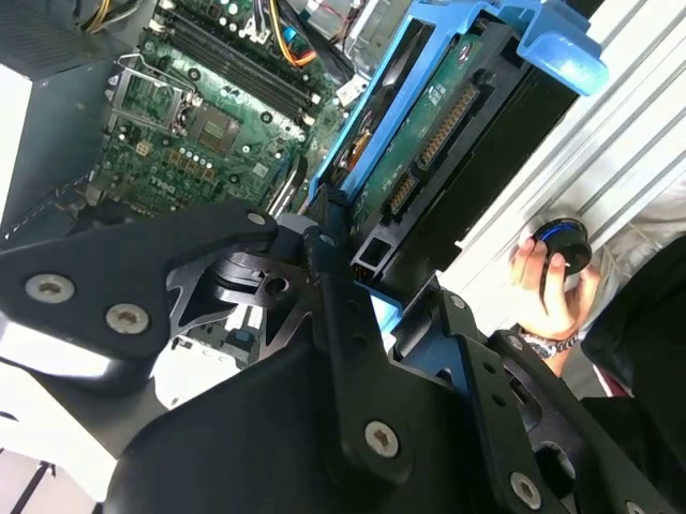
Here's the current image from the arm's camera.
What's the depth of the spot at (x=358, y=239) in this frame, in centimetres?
Around 12.7 cm.
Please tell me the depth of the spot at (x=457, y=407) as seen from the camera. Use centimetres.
Around 8.6 cm.
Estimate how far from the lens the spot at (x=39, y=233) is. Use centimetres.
Around 36.0 cm.
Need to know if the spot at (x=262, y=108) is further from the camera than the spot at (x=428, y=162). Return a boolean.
True
